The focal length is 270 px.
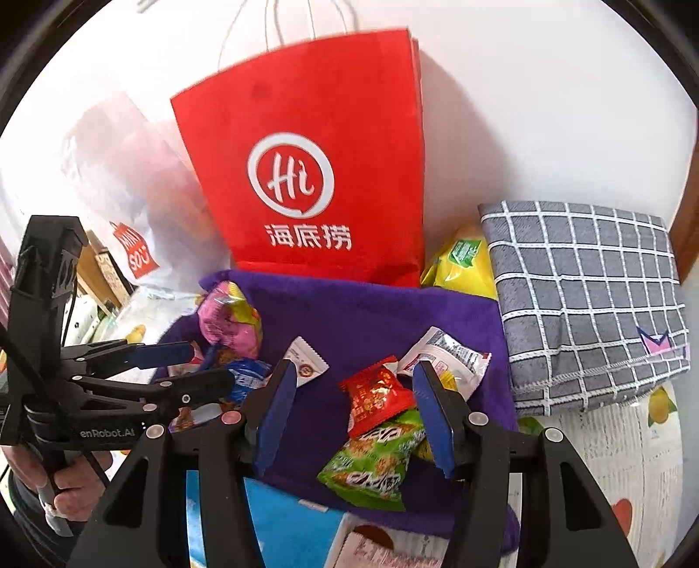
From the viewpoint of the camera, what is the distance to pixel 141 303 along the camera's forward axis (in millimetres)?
370

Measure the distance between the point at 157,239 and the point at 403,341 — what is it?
314 mm

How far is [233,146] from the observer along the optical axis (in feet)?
0.647

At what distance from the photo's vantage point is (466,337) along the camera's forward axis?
9.41 inches

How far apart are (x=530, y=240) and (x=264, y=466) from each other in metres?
0.301

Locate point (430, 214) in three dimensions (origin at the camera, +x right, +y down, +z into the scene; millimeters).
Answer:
(97, -106, 325)

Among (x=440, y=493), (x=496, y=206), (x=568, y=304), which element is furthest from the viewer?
(x=496, y=206)

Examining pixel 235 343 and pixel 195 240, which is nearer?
pixel 235 343

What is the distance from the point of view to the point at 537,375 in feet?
0.592

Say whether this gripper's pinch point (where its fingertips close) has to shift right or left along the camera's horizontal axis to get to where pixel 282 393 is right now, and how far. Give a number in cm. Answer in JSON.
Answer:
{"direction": "left", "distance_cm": 2.8}

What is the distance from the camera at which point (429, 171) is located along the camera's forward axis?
286 millimetres

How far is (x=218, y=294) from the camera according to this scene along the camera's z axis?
0.824ft

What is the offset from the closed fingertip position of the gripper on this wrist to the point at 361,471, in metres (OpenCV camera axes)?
(0.003, 0.074, 0.016)

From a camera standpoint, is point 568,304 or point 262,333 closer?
point 568,304

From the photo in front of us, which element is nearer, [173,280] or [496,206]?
[496,206]

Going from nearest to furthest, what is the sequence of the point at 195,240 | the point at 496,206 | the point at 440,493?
the point at 440,493, the point at 496,206, the point at 195,240

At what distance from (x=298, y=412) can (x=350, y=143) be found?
23.1 centimetres

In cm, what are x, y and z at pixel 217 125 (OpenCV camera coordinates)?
(-12.4, -15.5, 18.2)

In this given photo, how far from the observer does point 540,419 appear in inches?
7.11

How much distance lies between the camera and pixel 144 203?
0.228m

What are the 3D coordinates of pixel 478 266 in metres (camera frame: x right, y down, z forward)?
(0.129, -0.033, 0.260)

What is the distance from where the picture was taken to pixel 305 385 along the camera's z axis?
0.241 meters

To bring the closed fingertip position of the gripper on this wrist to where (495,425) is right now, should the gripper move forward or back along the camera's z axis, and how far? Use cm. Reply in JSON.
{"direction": "back", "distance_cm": 5.6}

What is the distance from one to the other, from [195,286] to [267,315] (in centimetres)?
12.9

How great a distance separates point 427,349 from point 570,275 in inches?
7.13

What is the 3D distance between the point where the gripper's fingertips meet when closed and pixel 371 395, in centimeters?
7.1

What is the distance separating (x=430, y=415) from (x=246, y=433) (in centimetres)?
6.6
